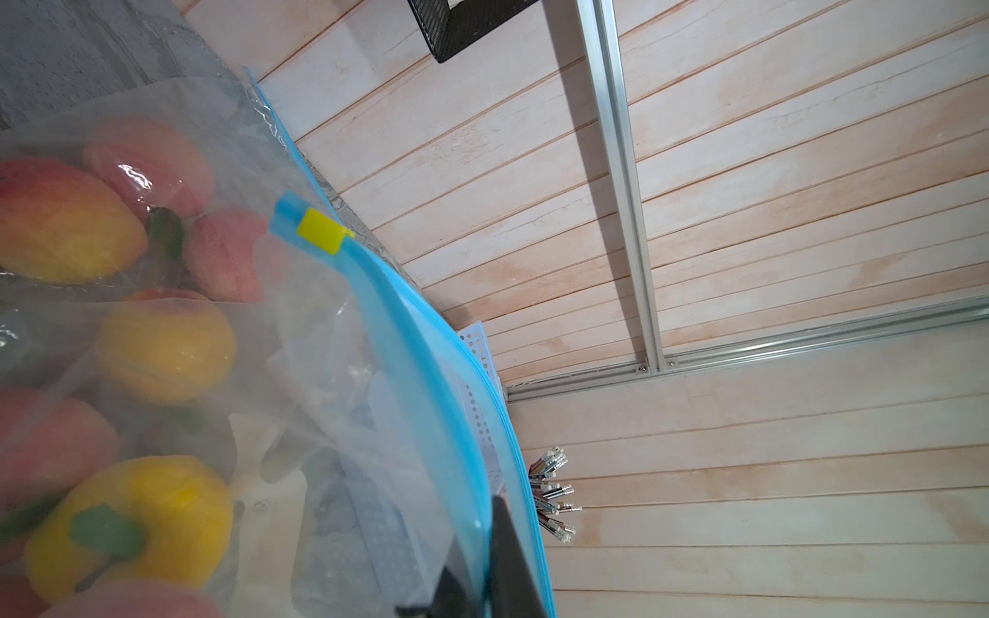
Q: Check: the peach at pixel column 73, row 237 lies to the left of the end effector? (Y/N)
A: Y
Q: The peach at pixel column 73, row 237 is how far from the camera in cm? Just the number.
A: 20
